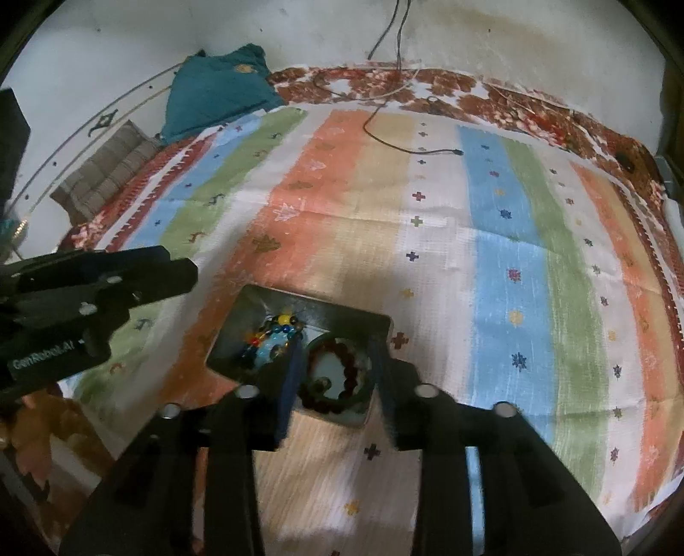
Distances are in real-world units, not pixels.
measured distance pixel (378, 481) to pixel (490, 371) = 15.1 centimetres.
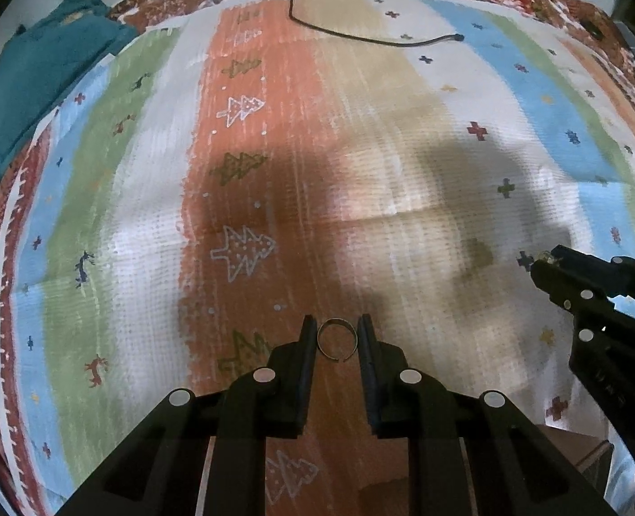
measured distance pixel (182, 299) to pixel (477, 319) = 18.1 centimetres.
